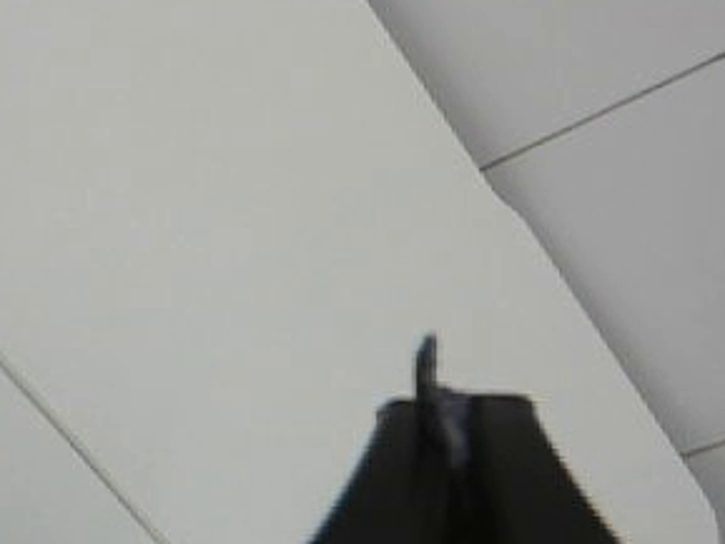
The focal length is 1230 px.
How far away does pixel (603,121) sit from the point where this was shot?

44.1 inches

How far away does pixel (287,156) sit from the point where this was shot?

32.1 inches

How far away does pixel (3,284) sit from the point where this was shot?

22.2 inches

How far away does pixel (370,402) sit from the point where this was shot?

31.1 inches

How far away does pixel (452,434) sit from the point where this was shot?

4.2 inches

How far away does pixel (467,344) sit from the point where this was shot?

37.1 inches

